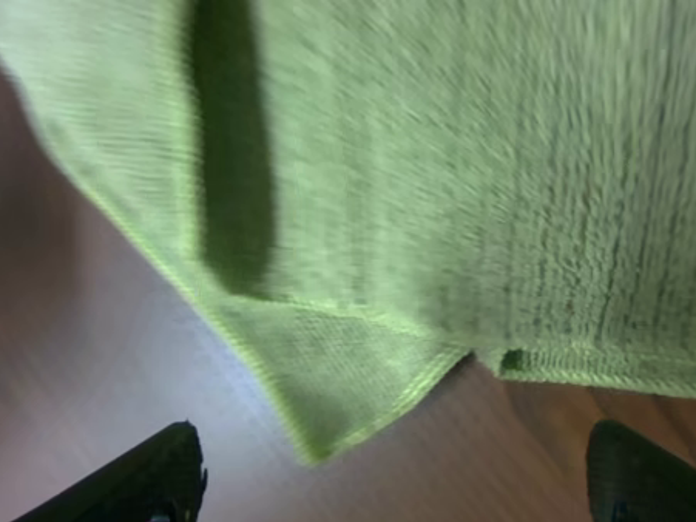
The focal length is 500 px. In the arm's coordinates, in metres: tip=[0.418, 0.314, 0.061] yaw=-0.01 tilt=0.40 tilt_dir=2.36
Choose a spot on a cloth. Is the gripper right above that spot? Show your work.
Cloth: at (543, 184)
Spot straight below the gripper: (449, 356)
Error right in the image ~ 0.026 m
Error up in the image ~ 0.052 m
Image right, in the arm's axes = (cos(yaw), sin(yaw)) = (cos(-0.01), sin(-0.01)) = (1.000, -0.010)
Image up, in the arm's axes = (-sin(yaw), cos(yaw)) = (0.010, 1.000)
Move = error right * image right + error up * image up = 0.026 * (1.000, -0.010) + 0.052 * (0.010, 1.000) = (0.027, 0.052) m
Target = tip + move = (0.418, 0.314) + (0.027, 0.052) = (0.445, 0.366) m
Distance to move = sqrt(0.027**2 + 0.052**2) = 0.059 m
Lined up (within 0.02 m)? 0.059 >= 0.02, so no
